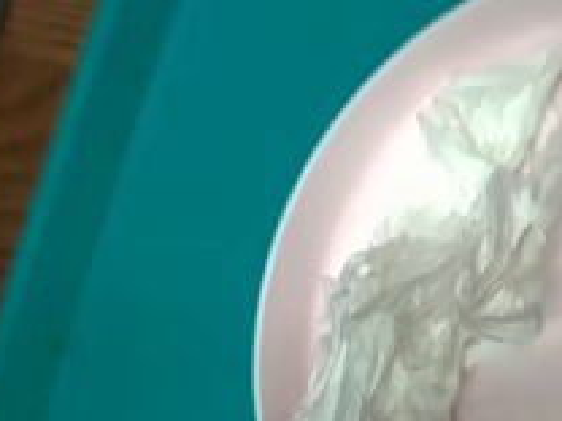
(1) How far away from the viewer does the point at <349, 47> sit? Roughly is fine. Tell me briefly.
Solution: Roughly 25 cm.
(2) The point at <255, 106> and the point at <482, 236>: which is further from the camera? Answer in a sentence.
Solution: The point at <255, 106> is more distant.
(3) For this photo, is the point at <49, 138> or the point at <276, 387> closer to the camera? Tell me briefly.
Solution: Looks like the point at <276, 387>.
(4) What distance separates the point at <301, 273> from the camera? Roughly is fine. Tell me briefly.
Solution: Roughly 23 cm.
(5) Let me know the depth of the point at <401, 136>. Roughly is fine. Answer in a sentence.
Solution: That's 22 cm.
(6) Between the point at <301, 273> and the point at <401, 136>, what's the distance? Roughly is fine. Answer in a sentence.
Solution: I'd say 4 cm.
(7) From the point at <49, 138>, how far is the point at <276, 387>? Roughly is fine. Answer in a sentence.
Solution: The distance is about 12 cm.
